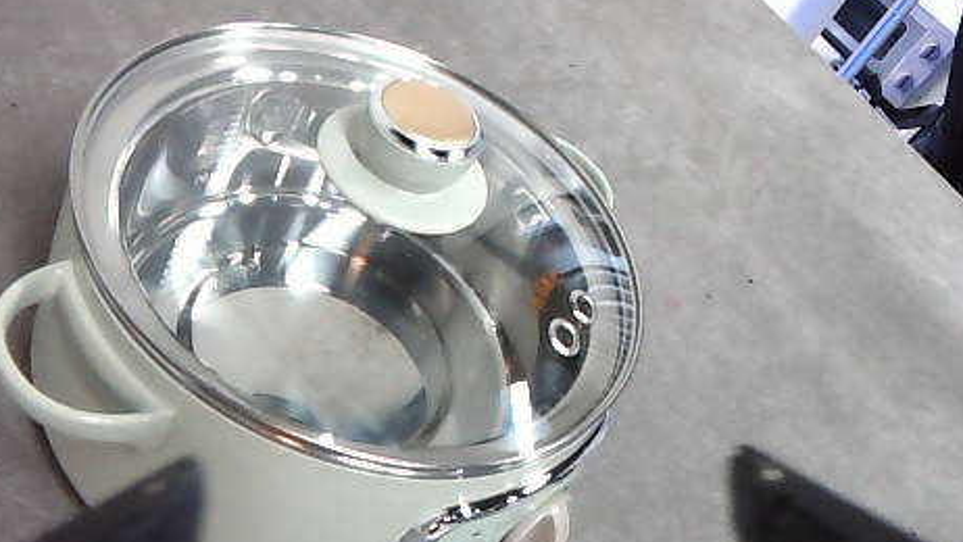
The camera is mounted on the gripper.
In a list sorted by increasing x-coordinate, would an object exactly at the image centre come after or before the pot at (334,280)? after
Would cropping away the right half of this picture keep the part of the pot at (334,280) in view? yes
